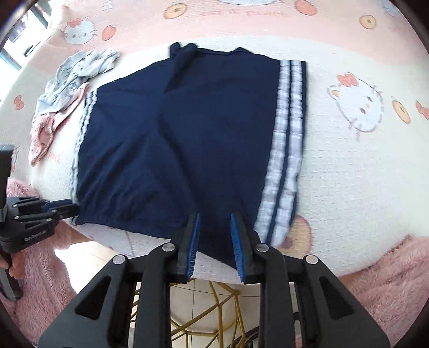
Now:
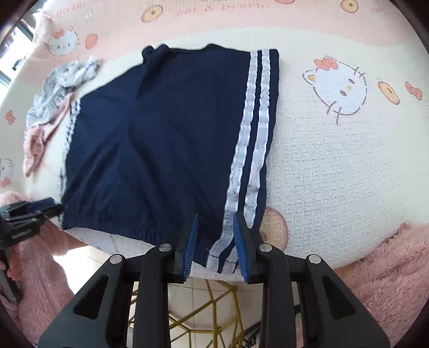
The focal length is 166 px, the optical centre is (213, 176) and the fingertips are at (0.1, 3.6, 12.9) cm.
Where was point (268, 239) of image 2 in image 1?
[293, 245]
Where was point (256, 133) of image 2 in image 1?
[288, 142]
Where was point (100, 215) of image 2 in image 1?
[122, 212]
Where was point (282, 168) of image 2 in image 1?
[311, 178]
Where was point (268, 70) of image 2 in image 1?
[299, 81]
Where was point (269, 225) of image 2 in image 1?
[295, 231]
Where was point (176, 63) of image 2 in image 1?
[205, 63]
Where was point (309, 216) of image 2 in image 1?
[330, 225]
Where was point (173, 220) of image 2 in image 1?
[205, 220]
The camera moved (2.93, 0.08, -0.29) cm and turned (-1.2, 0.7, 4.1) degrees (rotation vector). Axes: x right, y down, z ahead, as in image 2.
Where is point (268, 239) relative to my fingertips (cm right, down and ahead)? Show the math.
Same point in image 1: (293, 245)
Lens distortion: too large to triangulate
Depth ≈ 13.9 cm
Right of the camera ≈ 5.0 cm
Down from the camera ≈ 5.9 cm
From the fingertips = (right, down, depth) - fingertips = (5.0, 5.9, 13.9) - (0.1, 3.6, 12.9) = (4.9, 2.3, 1.0) cm
Between the fingers? no
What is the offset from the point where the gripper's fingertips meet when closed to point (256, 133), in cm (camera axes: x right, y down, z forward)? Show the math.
Same point in image 1: (288, 142)
Lens distortion: too large to triangulate
Depth ≈ 15.8 cm
Right of the camera ≈ 4.3 cm
Down from the camera ≈ -4.3 cm
From the fingertips = (right, down, depth) - fingertips = (4.3, -4.3, 15.8) - (0.1, 3.6, 12.9) = (4.2, -7.9, 2.9) cm
Between the fingers? no
